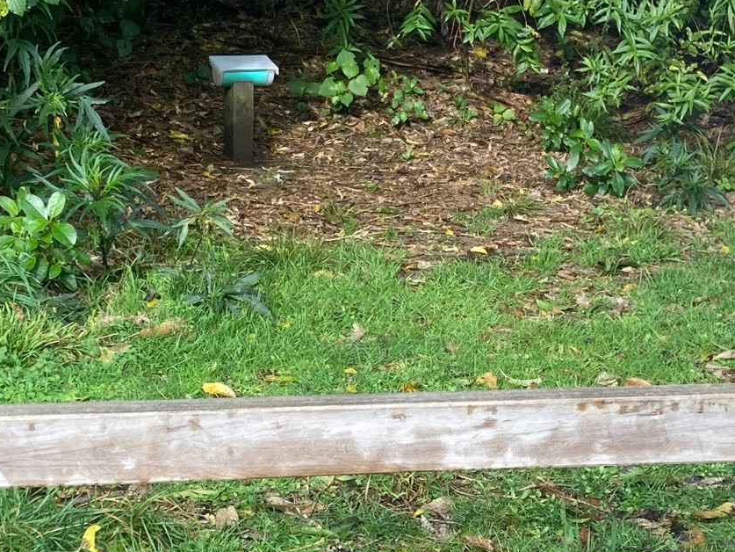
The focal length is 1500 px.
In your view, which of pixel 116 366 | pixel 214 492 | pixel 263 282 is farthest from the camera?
pixel 263 282

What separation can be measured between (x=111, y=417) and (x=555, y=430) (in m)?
0.88

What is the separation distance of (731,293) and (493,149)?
2.08m

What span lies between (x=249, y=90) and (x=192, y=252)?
144 cm

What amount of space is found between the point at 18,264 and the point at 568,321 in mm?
2089

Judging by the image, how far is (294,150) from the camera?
7.76m

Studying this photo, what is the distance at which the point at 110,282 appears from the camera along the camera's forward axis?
18.9ft

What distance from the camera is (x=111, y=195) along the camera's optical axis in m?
5.80

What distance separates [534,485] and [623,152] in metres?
3.50

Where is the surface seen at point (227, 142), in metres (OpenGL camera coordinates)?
(-0.69, 0.66, -7.54)

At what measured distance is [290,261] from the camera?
627 centimetres

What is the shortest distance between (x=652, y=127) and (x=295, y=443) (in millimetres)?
5498

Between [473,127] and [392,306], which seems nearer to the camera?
[392,306]

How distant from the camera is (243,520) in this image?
4.13 meters

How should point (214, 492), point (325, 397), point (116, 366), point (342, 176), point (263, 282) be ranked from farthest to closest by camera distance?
point (342, 176), point (263, 282), point (116, 366), point (214, 492), point (325, 397)

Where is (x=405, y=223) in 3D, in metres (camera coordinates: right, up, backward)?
(0.18, 0.24, -7.00)

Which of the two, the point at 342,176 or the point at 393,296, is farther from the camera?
the point at 342,176

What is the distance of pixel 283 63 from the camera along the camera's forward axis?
867 centimetres

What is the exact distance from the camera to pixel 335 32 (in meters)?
8.68

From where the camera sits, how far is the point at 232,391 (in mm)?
4934

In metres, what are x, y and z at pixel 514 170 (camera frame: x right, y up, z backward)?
(0.75, 0.53, -7.75)

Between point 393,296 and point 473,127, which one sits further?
point 473,127

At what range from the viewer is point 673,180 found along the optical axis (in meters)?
7.45
